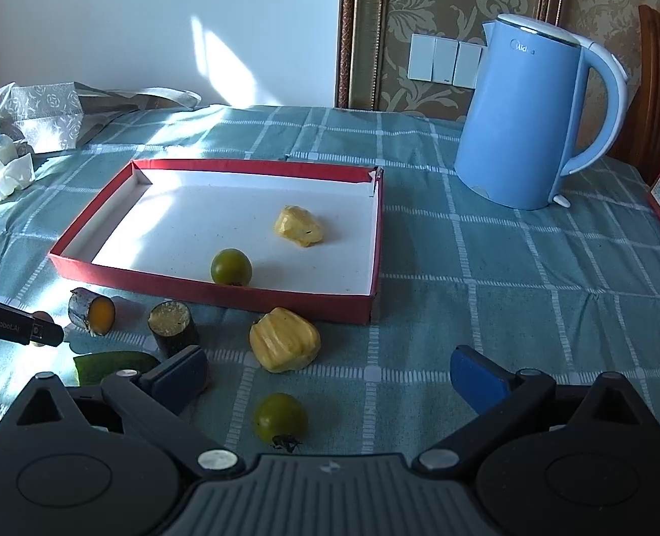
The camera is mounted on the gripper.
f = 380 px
<question>Where along the depth axis is the point at (341, 138), counting from the camera?
1. 539 millimetres
2. 782 millimetres
3. 1136 millimetres</question>
<answer>1</answer>
<question>The point at (341, 138) and the point at (500, 358): distance?
1. 673 millimetres
2. 130 millimetres
3. 390 millimetres
4. 225 millimetres</question>
<answer>3</answer>
<question>how far away is the point at (518, 303) from the camera in this shot
1. 322 millimetres
2. 158 millimetres
3. 78 millimetres</question>
<answer>1</answer>
<question>Distance of the point at (500, 358) from the lens?
1. 83 millimetres
2. 521 millimetres
3. 153 millimetres
4. 282 millimetres</question>
<answer>4</answer>
<question>in the picture how much farther away the point at (534, 195) is than the point at (81, 361)
1. 196 millimetres
2. 557 millimetres
3. 116 millimetres
4. 330 millimetres</question>
<answer>1</answer>
<question>In the actual world, the point at (518, 303) is how far from the point at (534, 195)?
1. 38 millimetres
2. 389 millimetres
3. 83 millimetres
4. 180 millimetres</question>
<answer>4</answer>
